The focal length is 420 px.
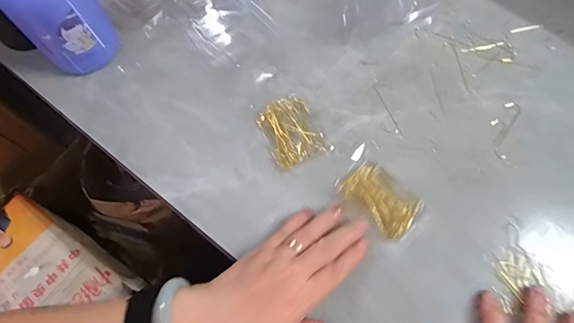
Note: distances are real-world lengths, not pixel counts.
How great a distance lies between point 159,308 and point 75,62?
0.882ft

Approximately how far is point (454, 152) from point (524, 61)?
5.38 inches

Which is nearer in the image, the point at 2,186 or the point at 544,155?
the point at 544,155

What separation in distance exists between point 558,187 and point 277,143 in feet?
0.90

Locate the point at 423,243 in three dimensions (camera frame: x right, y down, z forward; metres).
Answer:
(0.124, 0.074, 0.378)

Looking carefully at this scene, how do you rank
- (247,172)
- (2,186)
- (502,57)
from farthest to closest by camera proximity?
(2,186)
(502,57)
(247,172)

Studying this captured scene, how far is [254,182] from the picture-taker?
40.3 centimetres

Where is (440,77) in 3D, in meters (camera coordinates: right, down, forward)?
(0.163, -0.089, 0.440)

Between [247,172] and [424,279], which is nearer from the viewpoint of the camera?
[424,279]

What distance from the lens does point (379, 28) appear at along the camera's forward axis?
0.47 m

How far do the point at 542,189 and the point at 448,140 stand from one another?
9.8 cm

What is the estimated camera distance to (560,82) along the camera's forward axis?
0.44m

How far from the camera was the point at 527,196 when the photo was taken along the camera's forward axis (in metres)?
0.40

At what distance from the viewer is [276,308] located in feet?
1.05

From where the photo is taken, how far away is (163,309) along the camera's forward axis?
307mm

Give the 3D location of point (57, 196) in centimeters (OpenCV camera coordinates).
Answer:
(-44.6, 6.8, 80.9)

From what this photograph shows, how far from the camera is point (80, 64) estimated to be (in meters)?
0.43

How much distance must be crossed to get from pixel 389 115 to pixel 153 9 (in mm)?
283

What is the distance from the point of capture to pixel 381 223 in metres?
0.37

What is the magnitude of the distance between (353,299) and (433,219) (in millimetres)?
105

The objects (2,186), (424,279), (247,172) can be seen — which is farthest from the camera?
(2,186)

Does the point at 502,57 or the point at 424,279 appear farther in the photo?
the point at 502,57

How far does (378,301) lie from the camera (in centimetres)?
36.3
